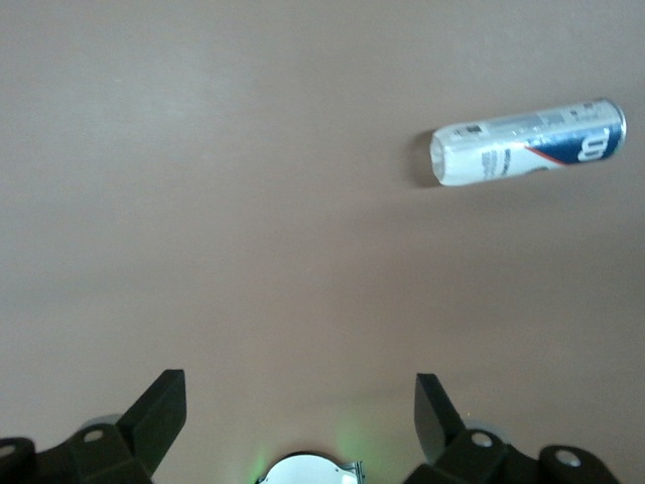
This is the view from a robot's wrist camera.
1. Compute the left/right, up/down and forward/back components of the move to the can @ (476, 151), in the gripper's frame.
7.4 inches right, 5.8 inches up, 12.2 inches forward
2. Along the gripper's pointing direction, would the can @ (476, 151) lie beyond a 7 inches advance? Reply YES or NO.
YES
